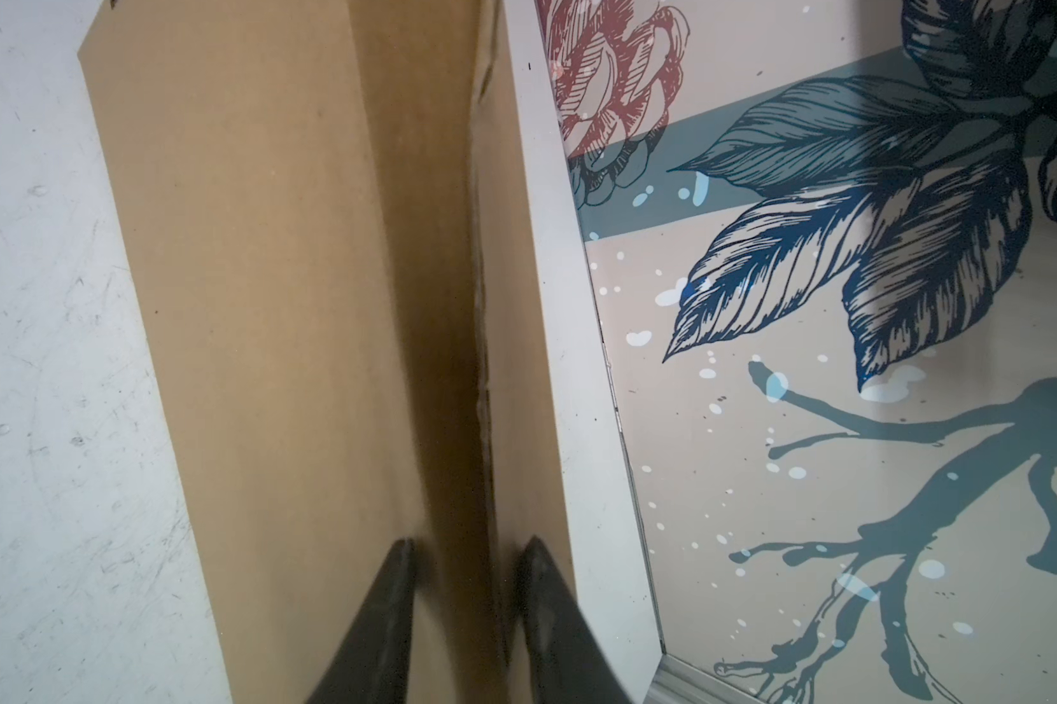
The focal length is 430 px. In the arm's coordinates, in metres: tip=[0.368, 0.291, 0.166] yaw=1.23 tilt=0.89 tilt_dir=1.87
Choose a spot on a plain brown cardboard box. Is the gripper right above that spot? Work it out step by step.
Plain brown cardboard box: at (286, 79)
Where the gripper would land: (463, 561)
Gap right in the picture ≈ -0.028 m
Gap up in the picture ≈ 0.098 m
Picture right, in the arm's axes = (cos(yaw), sin(yaw)) = (cos(1.23), sin(1.23)) = (0.334, 0.942)
Picture up, in the arm's axes = (-sin(yaw), cos(yaw)) = (-0.942, 0.334)
Move = gap right · picture right + gap up · picture up = -0.028 · (0.334, 0.942) + 0.098 · (-0.942, 0.334) = (-0.102, 0.006) m
New position = tip + move = (0.368, 0.291) + (-0.102, 0.006) = (0.266, 0.297) m
Distance to move = √((-0.102)² + 0.006²) = 0.102 m
Lined up (within 0.02 m)? 0.102 ≥ 0.02, so no
